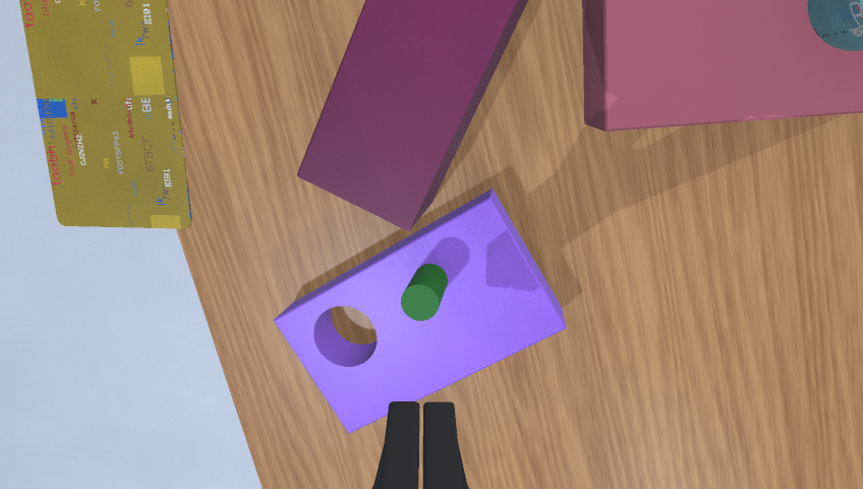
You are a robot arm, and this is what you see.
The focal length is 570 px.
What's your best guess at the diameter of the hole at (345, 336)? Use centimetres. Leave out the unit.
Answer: 2.2
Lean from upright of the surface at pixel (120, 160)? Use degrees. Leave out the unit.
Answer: 90
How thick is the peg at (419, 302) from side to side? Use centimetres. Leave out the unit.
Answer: 1.1
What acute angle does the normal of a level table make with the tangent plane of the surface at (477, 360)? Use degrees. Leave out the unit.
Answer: 90
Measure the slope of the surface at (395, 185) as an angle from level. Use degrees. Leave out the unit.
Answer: 0
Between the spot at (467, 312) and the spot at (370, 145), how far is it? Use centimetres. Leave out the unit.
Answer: 6.4
